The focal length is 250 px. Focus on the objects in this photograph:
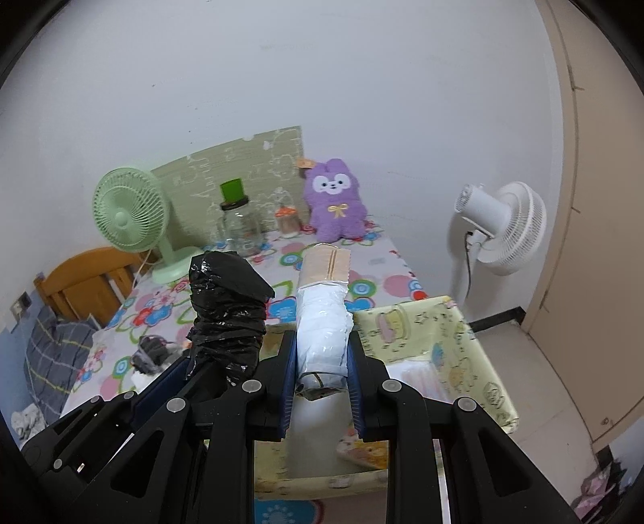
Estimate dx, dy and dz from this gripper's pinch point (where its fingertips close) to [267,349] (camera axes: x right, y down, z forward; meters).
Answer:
(-0.053, 0.035, 0.102)

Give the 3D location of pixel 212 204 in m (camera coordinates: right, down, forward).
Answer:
(-0.313, -0.209, 0.652)

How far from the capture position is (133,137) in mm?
492

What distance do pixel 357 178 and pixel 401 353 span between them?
1.748 feet

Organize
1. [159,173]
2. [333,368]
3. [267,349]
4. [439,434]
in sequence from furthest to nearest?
[159,173] > [267,349] > [333,368] > [439,434]

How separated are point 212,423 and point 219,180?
2.244 ft

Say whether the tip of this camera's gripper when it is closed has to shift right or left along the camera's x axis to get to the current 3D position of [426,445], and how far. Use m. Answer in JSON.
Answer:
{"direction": "right", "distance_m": 0.027}

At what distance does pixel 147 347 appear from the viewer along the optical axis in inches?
11.36

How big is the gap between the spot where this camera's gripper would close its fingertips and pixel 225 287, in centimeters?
6.5

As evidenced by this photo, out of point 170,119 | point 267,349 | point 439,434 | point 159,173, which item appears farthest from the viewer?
point 159,173

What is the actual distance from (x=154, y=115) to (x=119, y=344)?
60.8cm

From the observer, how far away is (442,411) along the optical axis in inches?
2.66

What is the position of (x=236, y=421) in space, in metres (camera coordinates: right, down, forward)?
(-0.024, 0.042, 0.061)

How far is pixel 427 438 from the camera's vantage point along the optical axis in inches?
2.09

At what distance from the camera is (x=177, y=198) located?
2.051 feet

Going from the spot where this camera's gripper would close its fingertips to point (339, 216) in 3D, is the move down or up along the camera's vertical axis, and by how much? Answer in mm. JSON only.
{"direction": "up", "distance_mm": 173}

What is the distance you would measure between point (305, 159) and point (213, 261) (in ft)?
1.845

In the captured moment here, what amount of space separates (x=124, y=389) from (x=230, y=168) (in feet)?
1.924

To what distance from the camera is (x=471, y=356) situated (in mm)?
177

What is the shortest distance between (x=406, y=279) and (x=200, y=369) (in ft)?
1.250

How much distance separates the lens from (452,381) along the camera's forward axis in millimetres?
204

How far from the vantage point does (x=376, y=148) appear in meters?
0.607

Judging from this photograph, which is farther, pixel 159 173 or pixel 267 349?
pixel 159 173

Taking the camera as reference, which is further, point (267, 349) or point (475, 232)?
point (475, 232)

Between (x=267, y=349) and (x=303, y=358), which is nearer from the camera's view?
(x=303, y=358)

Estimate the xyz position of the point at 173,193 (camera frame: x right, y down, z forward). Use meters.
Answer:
(-0.435, -0.247, 0.615)

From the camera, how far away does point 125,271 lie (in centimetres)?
69.2
